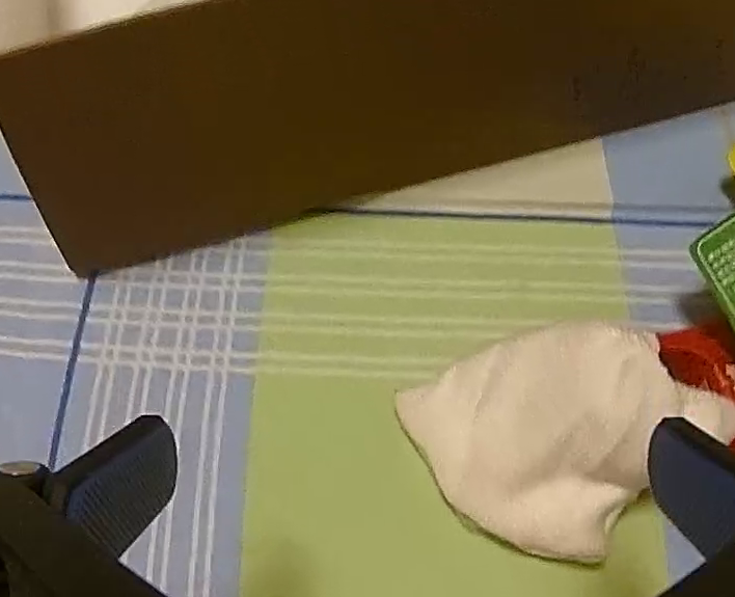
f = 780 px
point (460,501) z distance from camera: 0.246 metres
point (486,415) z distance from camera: 0.247 metres
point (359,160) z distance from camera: 0.300 metres
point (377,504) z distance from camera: 0.261 metres
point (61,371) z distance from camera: 0.282 metres
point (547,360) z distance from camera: 0.238 metres
